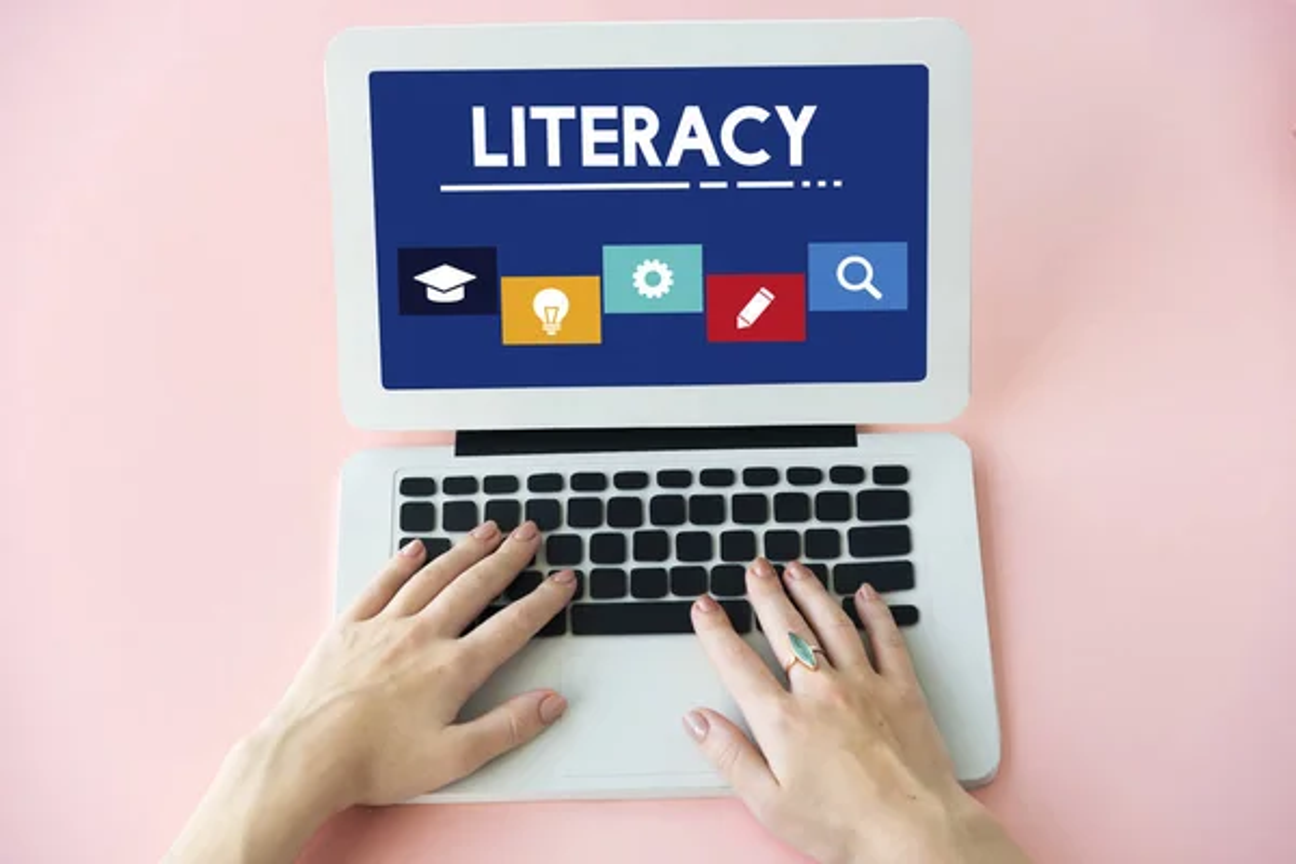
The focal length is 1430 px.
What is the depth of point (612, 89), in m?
0.65
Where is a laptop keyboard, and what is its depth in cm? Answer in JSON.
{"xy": [677, 534], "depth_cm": 65.6}
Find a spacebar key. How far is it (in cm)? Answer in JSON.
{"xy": [649, 618], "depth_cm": 64.1}
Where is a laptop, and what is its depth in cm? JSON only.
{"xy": [664, 351], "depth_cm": 66.6}
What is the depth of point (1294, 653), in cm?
66.1
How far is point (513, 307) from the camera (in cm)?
66.0
